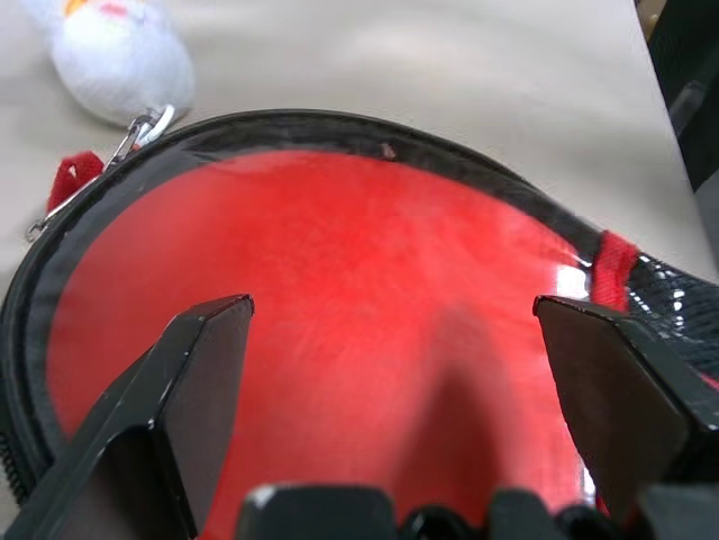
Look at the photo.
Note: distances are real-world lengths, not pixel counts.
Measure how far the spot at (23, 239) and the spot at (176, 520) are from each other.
0.102 metres.

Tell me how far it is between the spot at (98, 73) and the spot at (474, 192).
0.155 metres.

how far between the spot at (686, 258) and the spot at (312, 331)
0.164 metres.

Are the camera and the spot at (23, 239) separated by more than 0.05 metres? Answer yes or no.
Yes.

